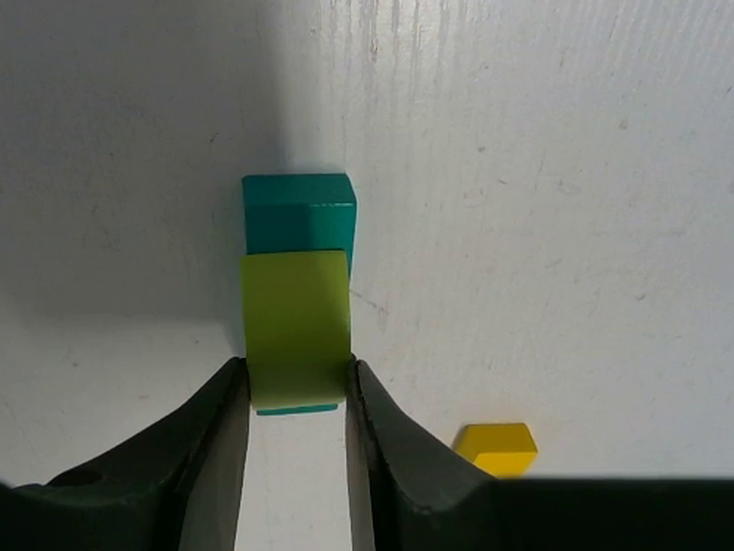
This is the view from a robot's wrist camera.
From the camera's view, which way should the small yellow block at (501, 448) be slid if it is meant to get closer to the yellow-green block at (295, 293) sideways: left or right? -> left
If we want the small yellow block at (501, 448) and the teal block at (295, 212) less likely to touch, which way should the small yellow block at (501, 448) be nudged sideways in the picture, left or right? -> right
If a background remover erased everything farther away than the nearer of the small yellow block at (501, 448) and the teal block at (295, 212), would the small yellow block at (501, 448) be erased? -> yes
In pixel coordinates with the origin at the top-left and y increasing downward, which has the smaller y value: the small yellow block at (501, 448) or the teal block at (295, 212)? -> the teal block
